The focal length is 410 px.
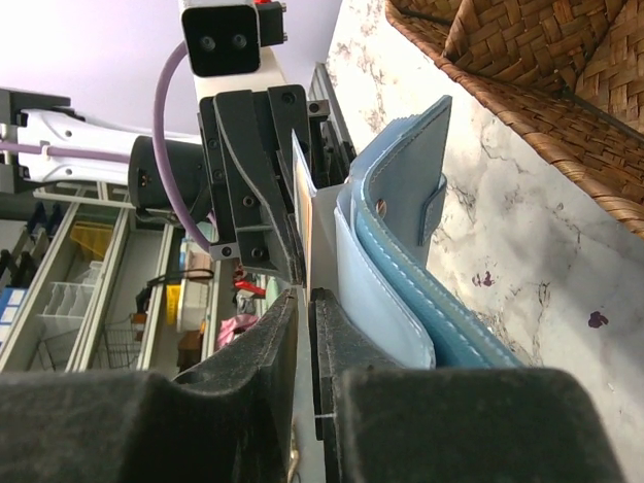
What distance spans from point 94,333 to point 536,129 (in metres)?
2.427

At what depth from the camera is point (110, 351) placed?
2239mm

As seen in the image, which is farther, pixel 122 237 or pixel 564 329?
pixel 122 237

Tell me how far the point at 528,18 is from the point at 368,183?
13.5 centimetres

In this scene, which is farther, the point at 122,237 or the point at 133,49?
the point at 122,237

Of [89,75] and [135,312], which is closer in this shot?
[89,75]

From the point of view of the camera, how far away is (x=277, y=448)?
0.082 m

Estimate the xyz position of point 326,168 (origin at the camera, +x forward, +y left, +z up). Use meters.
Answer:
(0.253, -0.003, 0.046)

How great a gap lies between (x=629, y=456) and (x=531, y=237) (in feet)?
0.366

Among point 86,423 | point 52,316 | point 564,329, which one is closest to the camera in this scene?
point 86,423

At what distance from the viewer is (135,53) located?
72.4 cm

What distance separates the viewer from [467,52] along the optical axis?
19.1 centimetres

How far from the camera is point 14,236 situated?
254.9 cm

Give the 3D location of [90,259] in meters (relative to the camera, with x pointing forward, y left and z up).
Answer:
(2.585, 1.495, -0.113)

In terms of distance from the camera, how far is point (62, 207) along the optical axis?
270.9cm

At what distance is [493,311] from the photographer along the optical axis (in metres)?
0.253

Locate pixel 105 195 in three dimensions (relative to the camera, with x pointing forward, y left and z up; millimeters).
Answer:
(2571, 1385, 297)

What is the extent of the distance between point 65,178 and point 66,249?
2.504 metres

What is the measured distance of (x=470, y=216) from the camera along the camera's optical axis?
11.21 inches

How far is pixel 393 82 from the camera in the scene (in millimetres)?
435

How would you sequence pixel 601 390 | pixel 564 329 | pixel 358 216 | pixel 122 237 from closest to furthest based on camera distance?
pixel 358 216 < pixel 601 390 < pixel 564 329 < pixel 122 237

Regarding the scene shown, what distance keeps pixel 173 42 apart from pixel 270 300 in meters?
0.557
